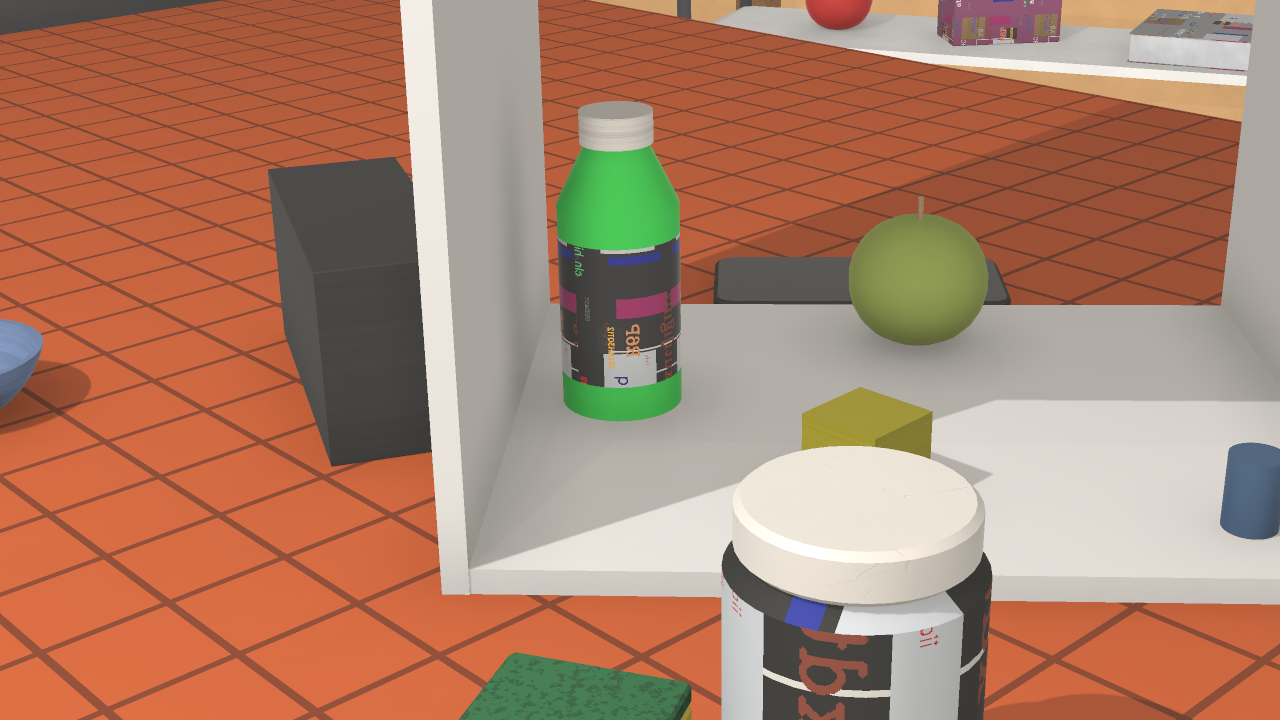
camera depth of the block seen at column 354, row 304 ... 67.9cm
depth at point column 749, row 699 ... 43.8cm
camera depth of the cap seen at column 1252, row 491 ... 60.2cm
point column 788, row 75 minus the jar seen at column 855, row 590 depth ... 92.5cm
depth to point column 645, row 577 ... 59.7cm
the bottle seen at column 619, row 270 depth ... 68.9cm
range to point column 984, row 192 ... 103.8cm
